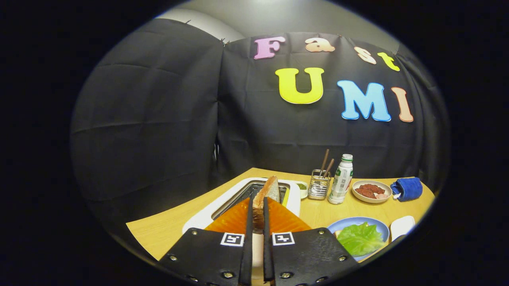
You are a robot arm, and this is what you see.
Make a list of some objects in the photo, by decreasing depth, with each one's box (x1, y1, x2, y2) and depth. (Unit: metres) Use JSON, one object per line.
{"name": "yellow letter", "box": [275, 68, 324, 104], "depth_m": 0.715}
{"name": "metal wire basket", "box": [308, 169, 331, 200], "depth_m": 0.406}
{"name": "white green bottle", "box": [328, 154, 353, 204], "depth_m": 0.329}

